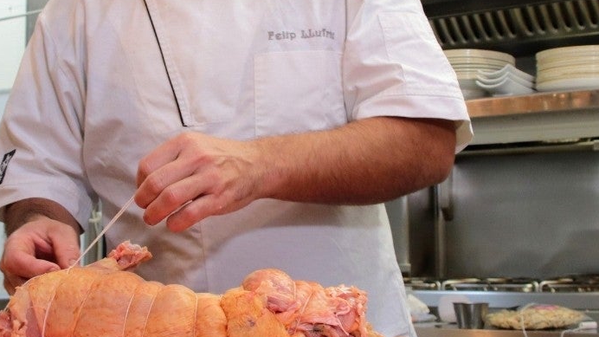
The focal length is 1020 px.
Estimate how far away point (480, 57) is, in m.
3.623
